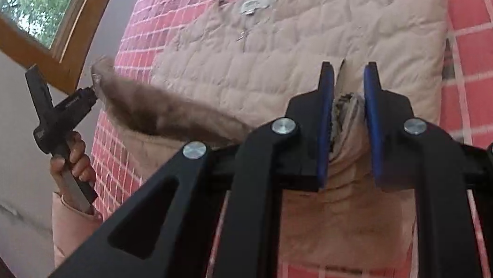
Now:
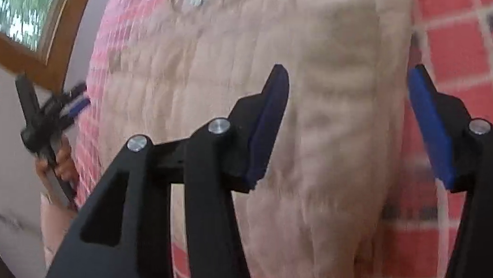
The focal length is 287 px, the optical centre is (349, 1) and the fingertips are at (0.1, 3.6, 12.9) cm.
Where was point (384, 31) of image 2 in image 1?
[427, 37]
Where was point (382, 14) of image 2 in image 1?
[425, 24]
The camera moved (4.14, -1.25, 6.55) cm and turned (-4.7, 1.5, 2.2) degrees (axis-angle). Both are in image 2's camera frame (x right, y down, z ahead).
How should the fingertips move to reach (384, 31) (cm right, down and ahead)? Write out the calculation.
Same point in image 1: (427, 37)
Lens distortion: too large to triangulate
Estimated depth ≈ 18.9 cm
Right of the camera = (x − centre x) × depth ÷ focal length = (384 − 349) × 18.9 ÷ 287 = 2.3 cm
Down from the camera = (y − centre y) × depth ÷ focal length = (31 − 1) × 18.9 ÷ 287 = 2.0 cm
Offset = (right, down, depth) − fingertips = (2.3, 2.0, 18.9) − (0.1, 3.6, 12.9) = (2.2, -1.6, 6.0) cm
If I closed now, would that point be between the fingertips? no
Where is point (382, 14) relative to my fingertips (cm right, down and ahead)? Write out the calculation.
Same point in image 1: (425, 24)
Lens distortion: too large to triangulate
Estimated depth ≈ 19.5 cm
Right of the camera = (x − centre x) × depth ÷ focal length = (382 − 349) × 19.5 ÷ 287 = 2.2 cm
Down from the camera = (y − centre y) × depth ÷ focal length = (14 − 1) × 19.5 ÷ 287 = 0.9 cm
Offset = (right, down, depth) − fingertips = (2.2, 0.9, 19.5) − (0.1, 3.6, 12.9) = (2.1, -2.7, 6.6) cm
If I closed now, would that point be between the fingertips? no
